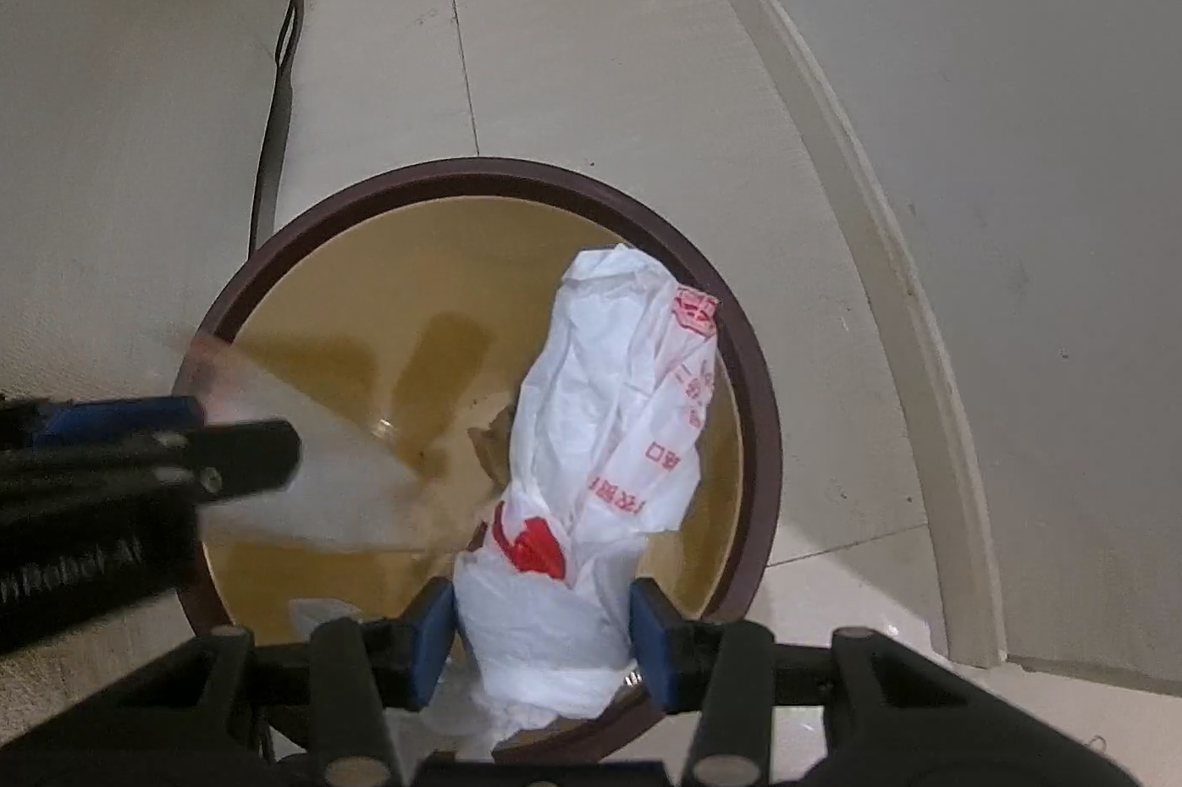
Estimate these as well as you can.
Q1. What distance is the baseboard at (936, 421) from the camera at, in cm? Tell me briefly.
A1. The baseboard at (936, 421) has a depth from the camera of 40.0cm.

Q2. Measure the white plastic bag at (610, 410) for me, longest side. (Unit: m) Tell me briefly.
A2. In real life, the white plastic bag at (610, 410) is about 0.097m long.

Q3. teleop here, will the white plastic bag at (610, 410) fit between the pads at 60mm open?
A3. yep

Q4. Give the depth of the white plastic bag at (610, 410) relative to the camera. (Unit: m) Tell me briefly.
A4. In this image, the depth of the white plastic bag at (610, 410) is roughly 0.131m.

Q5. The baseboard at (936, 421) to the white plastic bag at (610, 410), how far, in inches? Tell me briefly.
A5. The distance separating the baseboard at (936, 421) and the white plastic bag at (610, 410) is roughly 15.0in.

